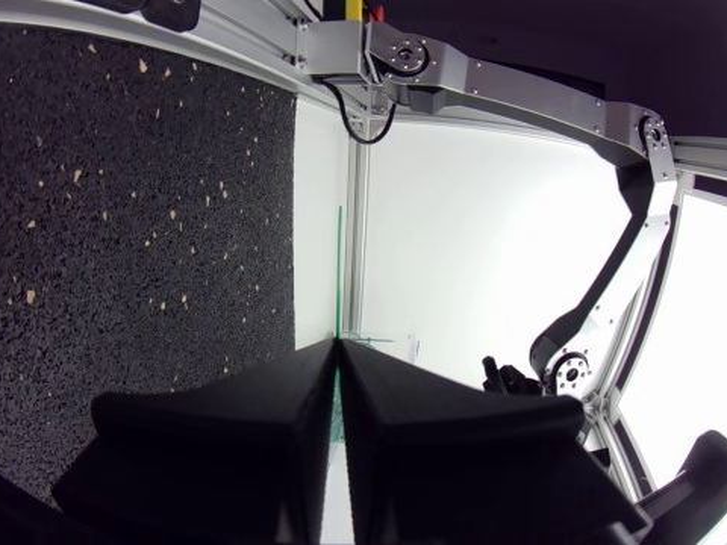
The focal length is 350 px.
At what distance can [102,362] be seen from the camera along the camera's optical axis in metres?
0.136

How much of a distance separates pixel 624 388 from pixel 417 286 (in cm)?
66.6

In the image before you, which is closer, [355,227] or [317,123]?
[317,123]

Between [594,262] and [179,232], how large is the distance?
0.859 m

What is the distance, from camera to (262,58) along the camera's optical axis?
21.4cm

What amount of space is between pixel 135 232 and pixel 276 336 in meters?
0.243

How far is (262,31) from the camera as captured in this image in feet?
0.666

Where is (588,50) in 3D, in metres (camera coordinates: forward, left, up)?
(1.919, -1.883, 1.759)

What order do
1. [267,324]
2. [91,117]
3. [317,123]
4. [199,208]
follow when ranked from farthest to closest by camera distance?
1. [317,123]
2. [267,324]
3. [199,208]
4. [91,117]

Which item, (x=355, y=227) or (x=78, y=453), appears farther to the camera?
(x=355, y=227)

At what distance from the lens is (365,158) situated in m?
0.705

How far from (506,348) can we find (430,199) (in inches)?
16.98

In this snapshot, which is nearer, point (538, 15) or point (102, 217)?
point (102, 217)

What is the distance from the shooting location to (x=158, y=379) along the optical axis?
0.601 feet

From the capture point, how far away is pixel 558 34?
1877mm

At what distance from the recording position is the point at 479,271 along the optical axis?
0.771 m

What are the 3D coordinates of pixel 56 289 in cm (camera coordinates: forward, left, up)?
(10.6, 13.3, -1.0)

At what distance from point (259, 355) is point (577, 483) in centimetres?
34.1

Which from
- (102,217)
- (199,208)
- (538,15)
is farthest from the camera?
(538,15)

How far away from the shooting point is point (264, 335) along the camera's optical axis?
0.347 meters

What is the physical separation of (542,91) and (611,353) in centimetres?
81.3

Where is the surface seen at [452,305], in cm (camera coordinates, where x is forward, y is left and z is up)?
(81.0, -21.3, -7.9)

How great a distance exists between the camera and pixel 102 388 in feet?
0.442
